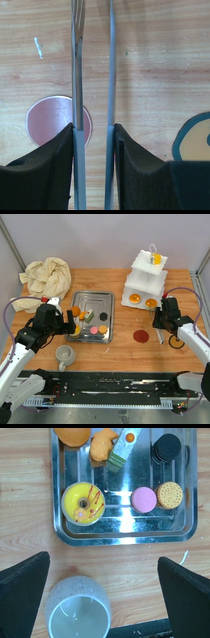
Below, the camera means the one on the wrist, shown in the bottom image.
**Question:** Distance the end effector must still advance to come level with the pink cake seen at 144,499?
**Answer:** 179 millimetres

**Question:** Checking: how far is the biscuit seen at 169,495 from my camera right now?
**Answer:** 335 millimetres

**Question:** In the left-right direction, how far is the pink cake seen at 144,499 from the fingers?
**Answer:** Right: 67 millimetres

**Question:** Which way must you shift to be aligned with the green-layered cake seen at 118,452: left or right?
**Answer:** Right

